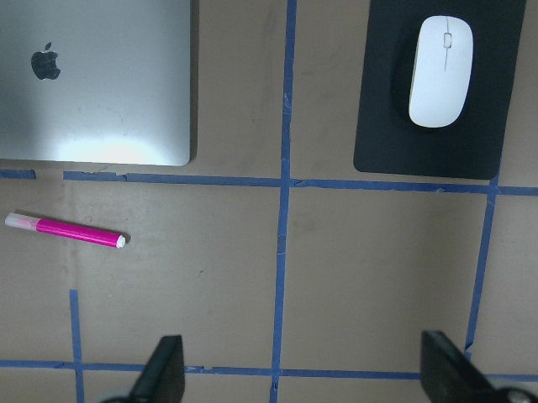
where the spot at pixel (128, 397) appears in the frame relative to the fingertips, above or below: below
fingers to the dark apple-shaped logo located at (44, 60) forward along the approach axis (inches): 11
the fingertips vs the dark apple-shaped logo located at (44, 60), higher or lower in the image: lower
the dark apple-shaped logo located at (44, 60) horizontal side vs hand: left
